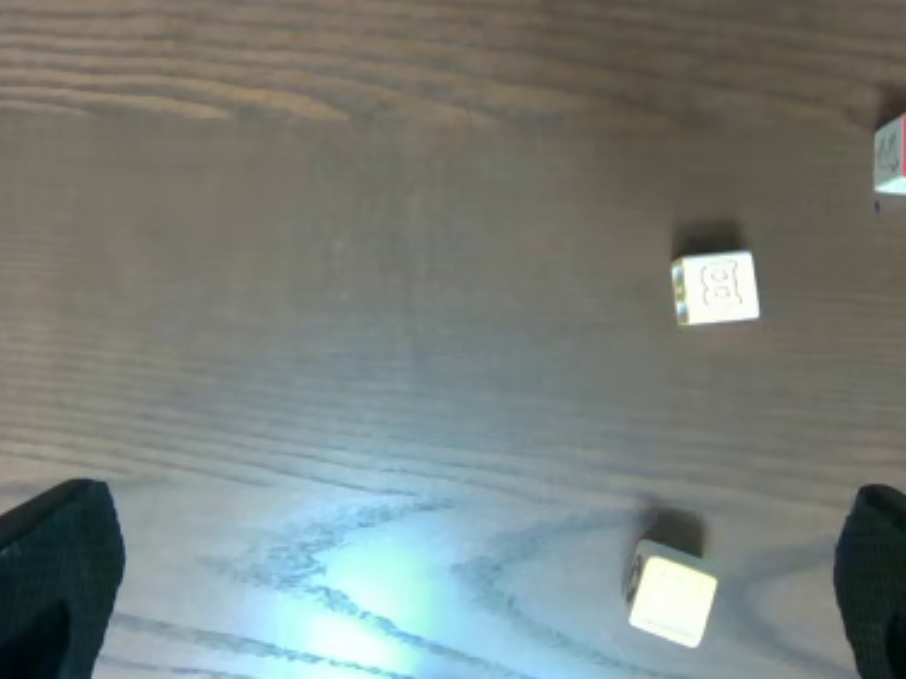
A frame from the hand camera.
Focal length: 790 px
20 mm of clearance, enough for the pale block at <714, 278>?
Options: Yes | No
Answer: No
How far does the camera sit from the pale block at <714, 278>?
Options: 509 mm | 1142 mm | 763 mm | 340 mm
Answer: 340 mm
